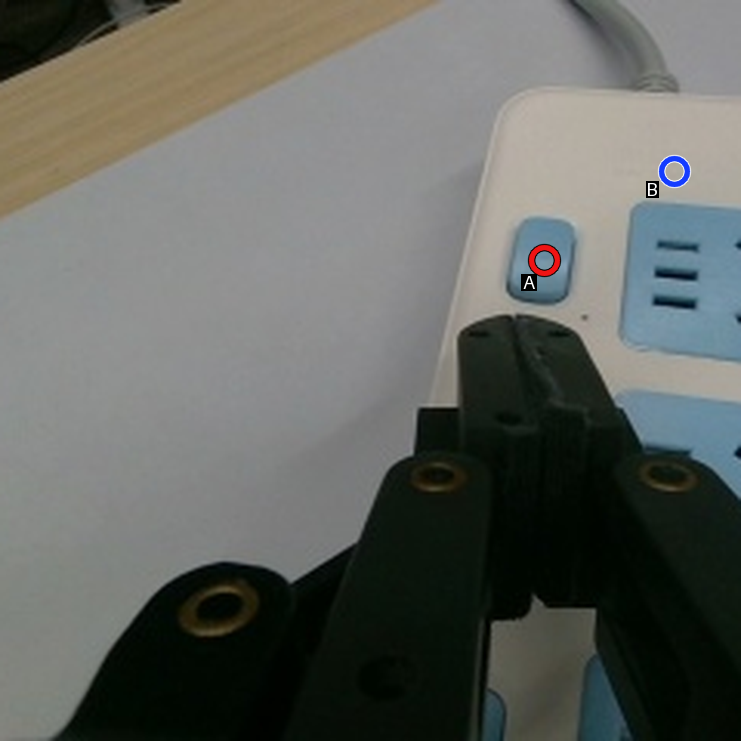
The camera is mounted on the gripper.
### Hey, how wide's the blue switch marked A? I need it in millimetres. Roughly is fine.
About 12 mm

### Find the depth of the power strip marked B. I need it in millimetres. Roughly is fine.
About 138 mm

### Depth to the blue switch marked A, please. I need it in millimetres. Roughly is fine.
About 128 mm

